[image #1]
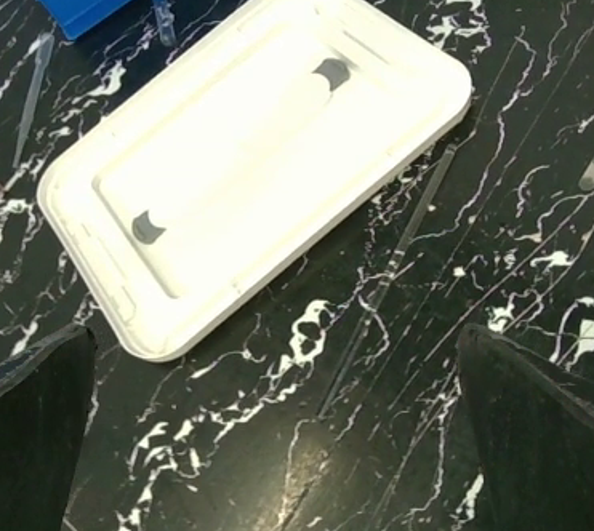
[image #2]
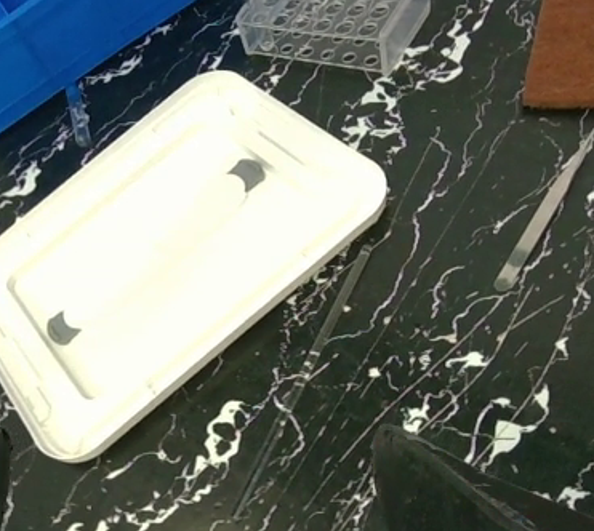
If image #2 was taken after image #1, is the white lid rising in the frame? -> no
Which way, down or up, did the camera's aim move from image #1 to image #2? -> up
